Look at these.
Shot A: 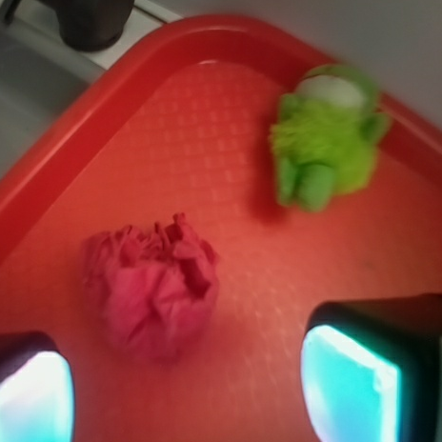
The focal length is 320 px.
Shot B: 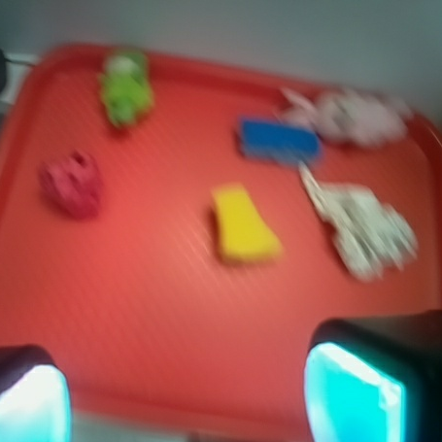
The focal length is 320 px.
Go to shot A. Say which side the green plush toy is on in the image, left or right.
right
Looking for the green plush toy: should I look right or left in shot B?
left
